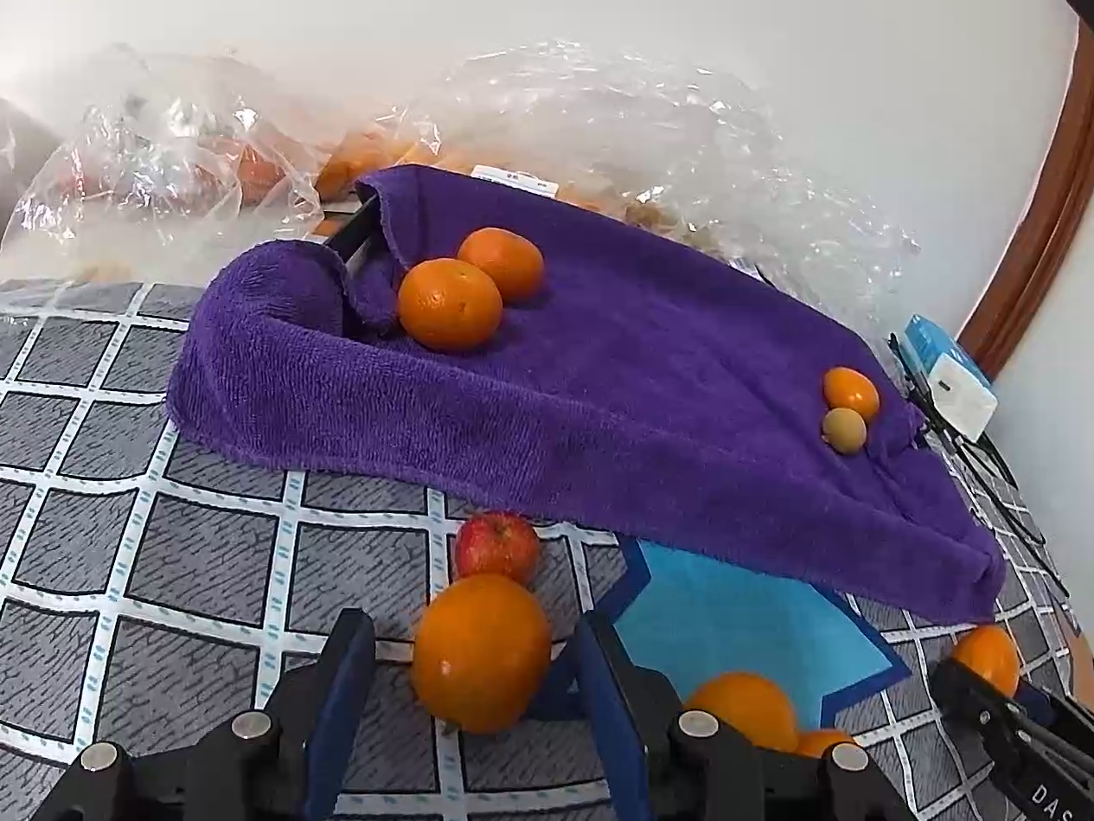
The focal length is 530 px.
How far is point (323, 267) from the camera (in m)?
0.168
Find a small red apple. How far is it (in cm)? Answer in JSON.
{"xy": [494, 541], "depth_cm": 13.3}
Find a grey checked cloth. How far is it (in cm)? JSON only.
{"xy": [23, 575], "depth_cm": 10.6}
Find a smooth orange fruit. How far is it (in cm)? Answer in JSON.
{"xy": [480, 662], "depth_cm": 10.3}
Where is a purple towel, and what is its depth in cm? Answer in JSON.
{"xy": [653, 400], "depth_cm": 21.5}
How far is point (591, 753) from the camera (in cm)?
11.7
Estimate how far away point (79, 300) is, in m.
0.169
